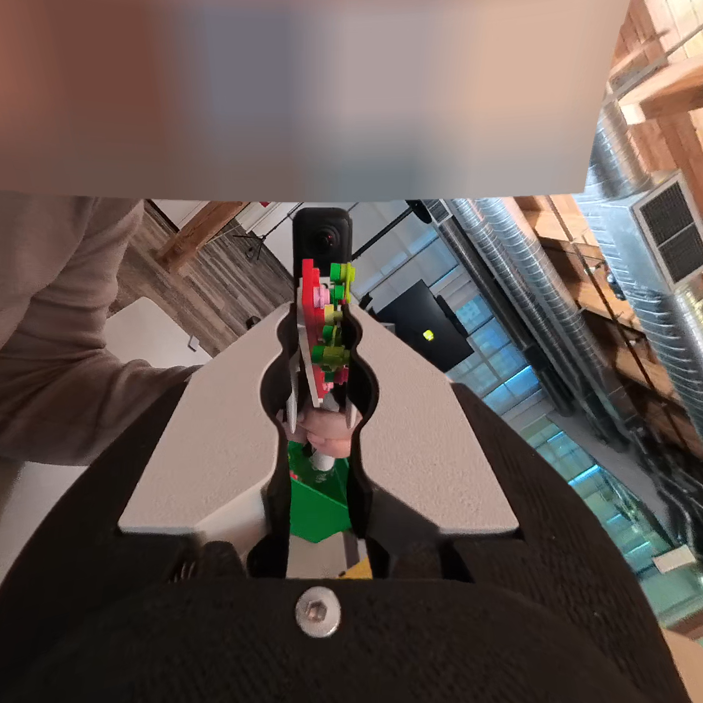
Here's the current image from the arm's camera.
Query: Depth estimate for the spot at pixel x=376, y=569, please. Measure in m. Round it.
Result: The range from the camera to the spot at pixel x=376, y=569 is 0.47 metres.
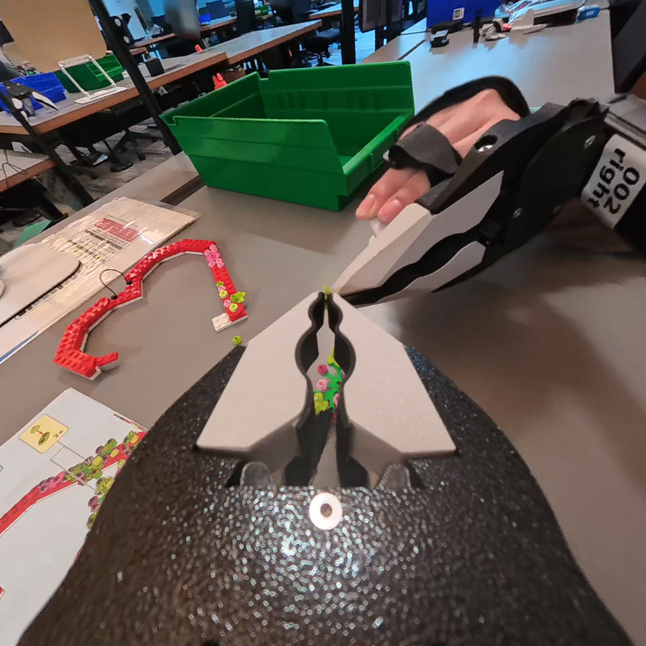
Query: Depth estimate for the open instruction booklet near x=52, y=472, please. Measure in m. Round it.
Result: The range from the camera to the open instruction booklet near x=52, y=472 is 0.19 metres.
